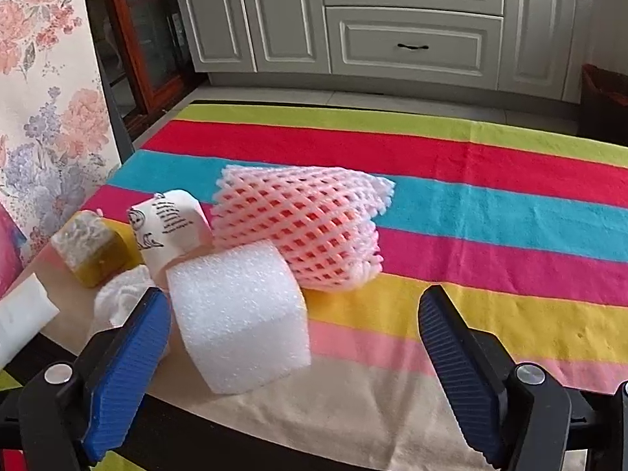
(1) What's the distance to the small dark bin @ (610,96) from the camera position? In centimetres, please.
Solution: 103 centimetres
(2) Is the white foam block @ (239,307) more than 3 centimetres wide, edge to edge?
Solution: yes
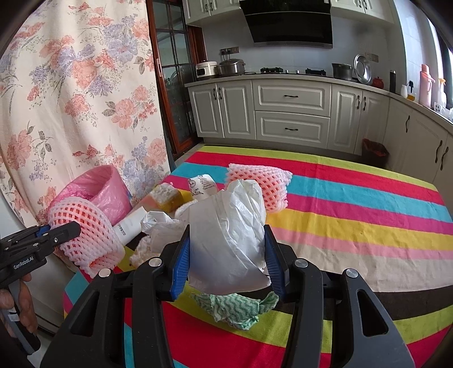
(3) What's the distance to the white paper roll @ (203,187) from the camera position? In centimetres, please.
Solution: 29 centimetres
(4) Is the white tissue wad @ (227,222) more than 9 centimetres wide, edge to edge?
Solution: no
